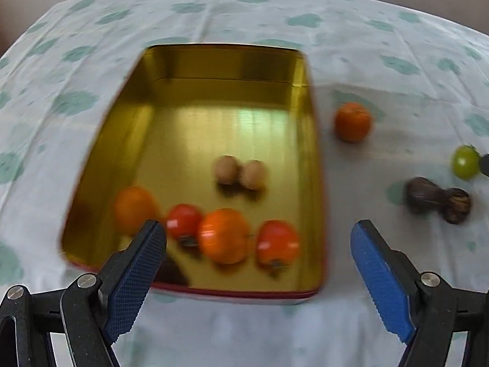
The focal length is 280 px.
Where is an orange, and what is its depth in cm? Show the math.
Location: (224, 230)
Edge pixels: (198, 233), (247, 238)
Span in the image = sqrt((247 - 198)**2 + (238 - 233)**2) = 49 px
Physical span ~ 3.3 cm
Distance = focal length * physical span / span in the image = 280 * 3.3 / 49 = 18.9 cm
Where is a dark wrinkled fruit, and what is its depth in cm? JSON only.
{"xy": [424, 195], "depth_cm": 20.5}
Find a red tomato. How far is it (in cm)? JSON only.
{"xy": [184, 220], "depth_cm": 18.4}
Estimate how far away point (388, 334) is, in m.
0.157
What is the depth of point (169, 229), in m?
0.184
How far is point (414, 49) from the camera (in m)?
0.407
